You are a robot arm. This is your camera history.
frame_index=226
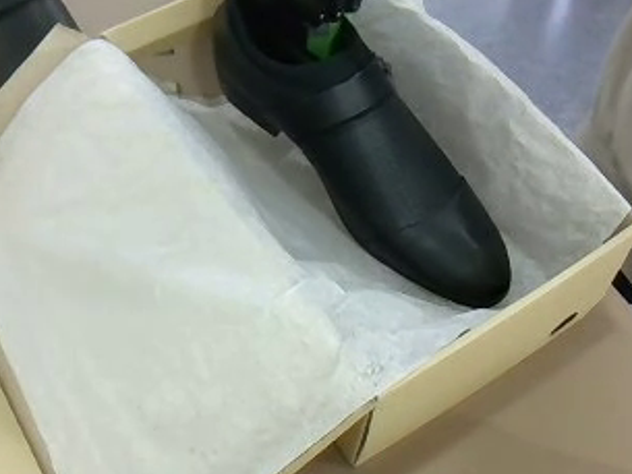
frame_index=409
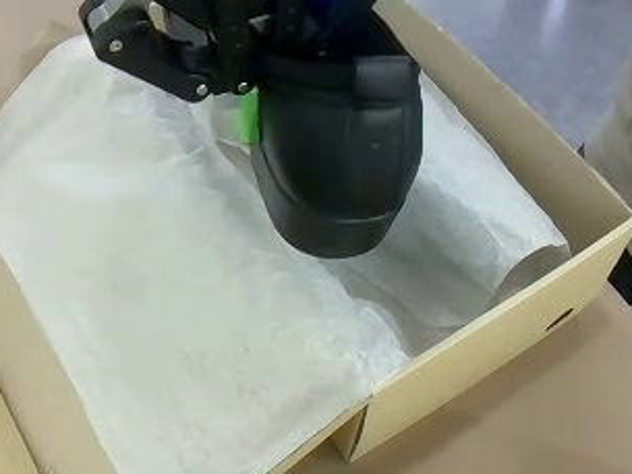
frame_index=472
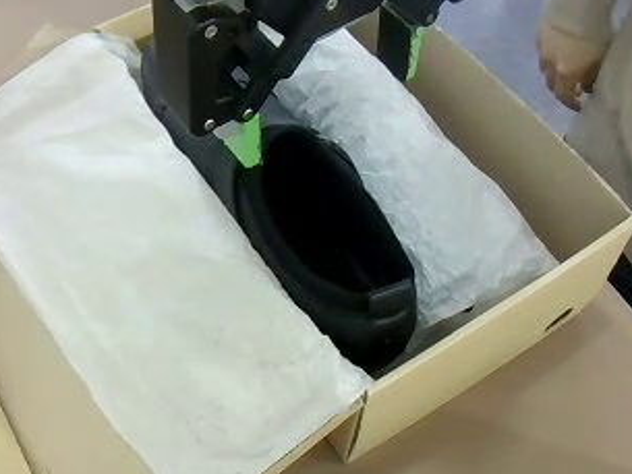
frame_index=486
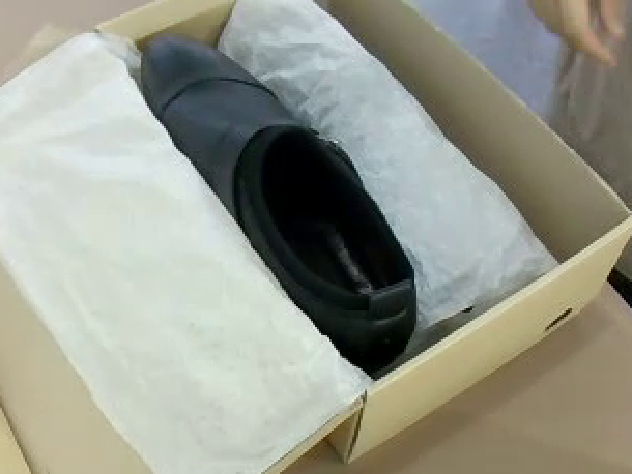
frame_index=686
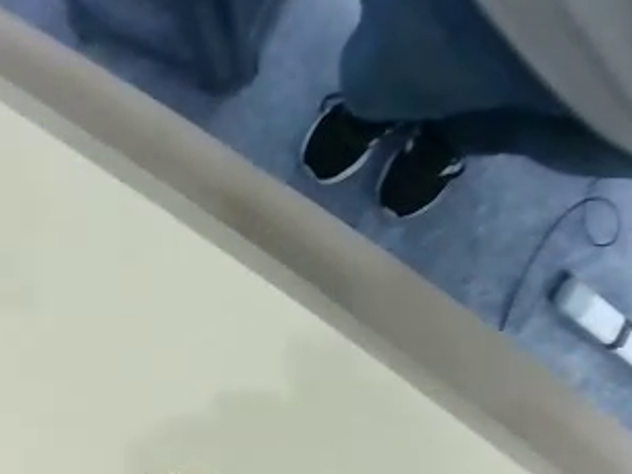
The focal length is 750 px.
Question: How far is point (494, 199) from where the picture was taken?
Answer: Close to 51.1 inches.

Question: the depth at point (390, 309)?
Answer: Point (390, 309) sits about 13.9 inches away.

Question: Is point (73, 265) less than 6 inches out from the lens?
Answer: nope

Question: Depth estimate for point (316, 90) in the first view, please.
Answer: Point (316, 90) in the first view sits about 18.0 inches away.

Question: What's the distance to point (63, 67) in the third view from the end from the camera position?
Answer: It's about 19.4 inches away.

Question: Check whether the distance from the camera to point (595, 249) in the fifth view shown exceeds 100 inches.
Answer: nope

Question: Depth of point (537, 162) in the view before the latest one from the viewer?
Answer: Roughly 19.8 inches from the viewpoint.

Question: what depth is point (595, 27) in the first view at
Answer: Maybe 86.2 inches.

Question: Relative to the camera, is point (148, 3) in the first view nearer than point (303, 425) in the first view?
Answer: nope

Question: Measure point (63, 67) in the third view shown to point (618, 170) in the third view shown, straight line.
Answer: Roughly 20.5 inches in a straight line.

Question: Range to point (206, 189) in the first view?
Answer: It's about 17.0 inches away.

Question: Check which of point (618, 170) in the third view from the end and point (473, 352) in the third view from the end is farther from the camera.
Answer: Point (618, 170) in the third view from the end is more distant.

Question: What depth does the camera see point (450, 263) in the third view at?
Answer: Maybe 17.8 inches.

